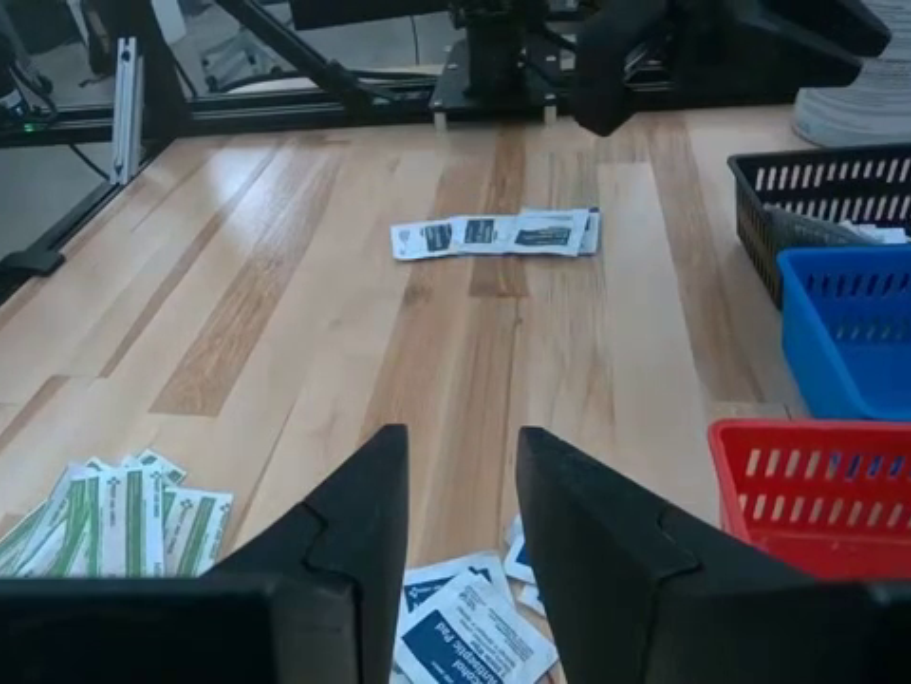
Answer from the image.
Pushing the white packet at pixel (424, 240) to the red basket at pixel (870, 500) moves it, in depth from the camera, closer
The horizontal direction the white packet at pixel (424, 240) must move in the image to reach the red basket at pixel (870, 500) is right.
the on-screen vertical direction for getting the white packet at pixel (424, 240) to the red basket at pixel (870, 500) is down
